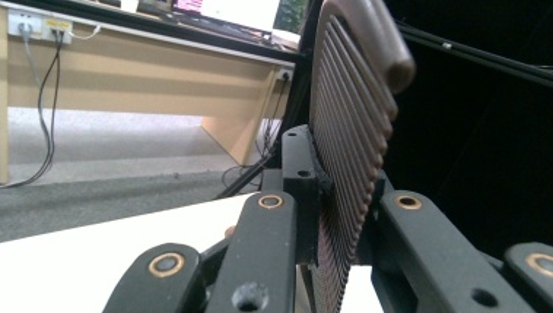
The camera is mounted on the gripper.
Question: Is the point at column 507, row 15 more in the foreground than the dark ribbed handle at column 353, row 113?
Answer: no

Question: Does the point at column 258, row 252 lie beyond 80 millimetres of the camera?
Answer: no

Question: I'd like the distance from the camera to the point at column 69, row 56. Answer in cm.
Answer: approx. 119.9 centimetres

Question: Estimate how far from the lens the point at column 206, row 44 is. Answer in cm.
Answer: approx. 110.1 centimetres

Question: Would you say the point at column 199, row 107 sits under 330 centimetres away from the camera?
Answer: yes

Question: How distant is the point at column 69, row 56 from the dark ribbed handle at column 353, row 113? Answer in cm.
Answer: approx. 142.8 centimetres

